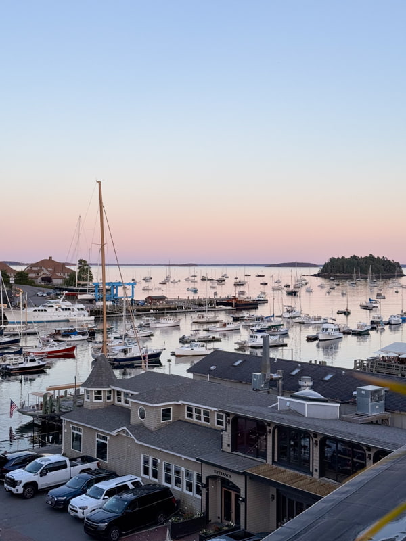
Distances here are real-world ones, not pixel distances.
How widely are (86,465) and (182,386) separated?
5643mm

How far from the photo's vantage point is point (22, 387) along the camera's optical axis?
2414 inches

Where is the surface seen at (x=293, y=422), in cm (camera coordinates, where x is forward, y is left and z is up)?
(2059, -314, -531)

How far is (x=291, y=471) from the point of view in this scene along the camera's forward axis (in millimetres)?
20641

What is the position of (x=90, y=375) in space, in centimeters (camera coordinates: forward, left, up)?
(3155, 600, -561)

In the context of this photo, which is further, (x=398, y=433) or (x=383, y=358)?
(x=383, y=358)

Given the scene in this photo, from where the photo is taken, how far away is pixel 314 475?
786 inches

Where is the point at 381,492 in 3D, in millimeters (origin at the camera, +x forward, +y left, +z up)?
(4367, -1315, -1640)

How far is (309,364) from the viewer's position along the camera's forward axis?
34.8 m

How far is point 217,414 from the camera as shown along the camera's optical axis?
2569 cm

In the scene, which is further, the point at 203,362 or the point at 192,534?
the point at 203,362

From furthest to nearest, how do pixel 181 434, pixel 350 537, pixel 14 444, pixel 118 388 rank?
pixel 14 444 > pixel 118 388 > pixel 181 434 > pixel 350 537

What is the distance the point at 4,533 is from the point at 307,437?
37.0 feet

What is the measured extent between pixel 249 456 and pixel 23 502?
982 cm

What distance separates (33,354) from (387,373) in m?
50.5

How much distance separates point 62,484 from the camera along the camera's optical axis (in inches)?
1032

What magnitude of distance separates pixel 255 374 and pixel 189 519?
36.2 ft

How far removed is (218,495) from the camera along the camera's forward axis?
2219 cm

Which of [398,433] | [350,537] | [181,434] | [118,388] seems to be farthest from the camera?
[118,388]

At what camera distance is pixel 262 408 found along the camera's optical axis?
23844 millimetres

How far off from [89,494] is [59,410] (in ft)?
59.1

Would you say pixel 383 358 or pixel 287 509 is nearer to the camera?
pixel 287 509

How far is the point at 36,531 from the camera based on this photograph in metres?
21.4
